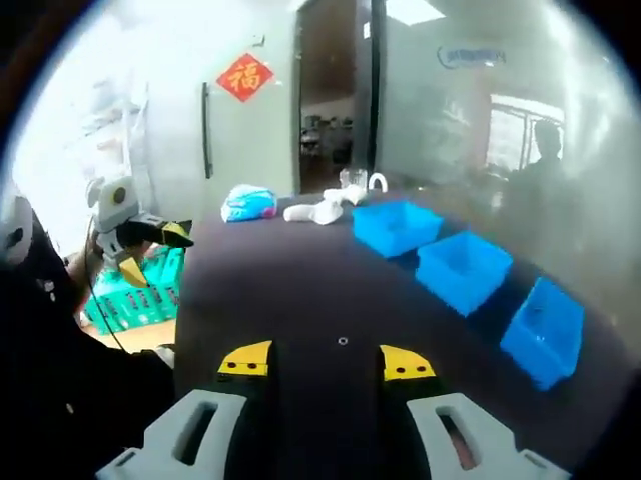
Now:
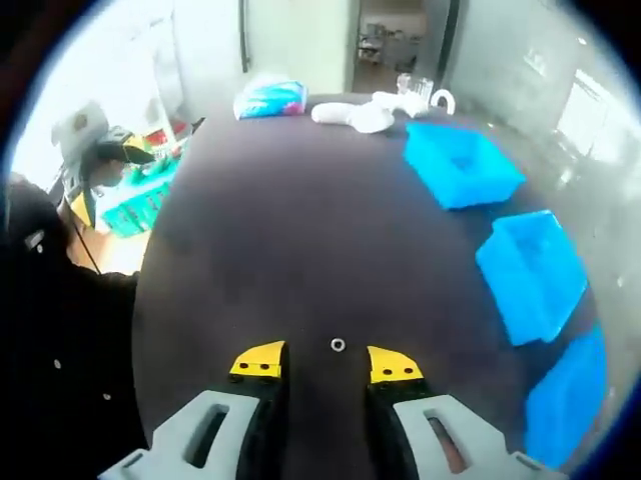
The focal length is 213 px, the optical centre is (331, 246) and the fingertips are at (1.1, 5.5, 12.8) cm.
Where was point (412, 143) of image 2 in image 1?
[356, 222]
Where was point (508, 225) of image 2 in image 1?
[430, 249]
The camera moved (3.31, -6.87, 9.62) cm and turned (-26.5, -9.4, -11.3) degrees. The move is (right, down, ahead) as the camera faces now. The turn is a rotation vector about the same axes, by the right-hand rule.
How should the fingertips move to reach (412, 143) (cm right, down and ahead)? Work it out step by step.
Same point in image 1: (356, 222)
Lens distortion: too large to triangulate
Estimated depth: about 24.2 cm
Right of the camera: about 10.7 cm
Down from the camera: about -13.7 cm
Offset = (right, down, depth) - fingertips = (10.7, -13.7, 24.2) - (1.1, 5.5, 12.8) = (9.6, -19.2, 11.4) cm
If I closed now, would that point be between the fingertips? no
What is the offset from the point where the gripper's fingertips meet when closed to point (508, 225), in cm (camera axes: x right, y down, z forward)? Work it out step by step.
Same point in image 1: (430, 249)
Lens distortion: too large to triangulate
Estimated depth: about 14.6 cm
Right of the camera: about 16.5 cm
Down from the camera: about -2.0 cm
Offset = (right, down, depth) - fingertips = (16.5, -2.0, 14.6) - (1.1, 5.5, 12.8) = (15.4, -7.5, 1.8) cm
If I closed now, would that point be between the fingertips? no
